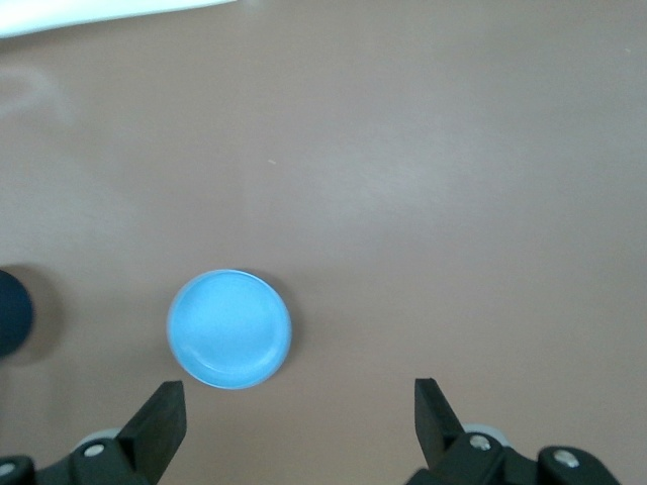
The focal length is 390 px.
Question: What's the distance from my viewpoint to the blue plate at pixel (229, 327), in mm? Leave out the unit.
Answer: 656

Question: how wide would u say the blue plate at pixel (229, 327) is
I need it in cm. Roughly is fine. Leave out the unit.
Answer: 21

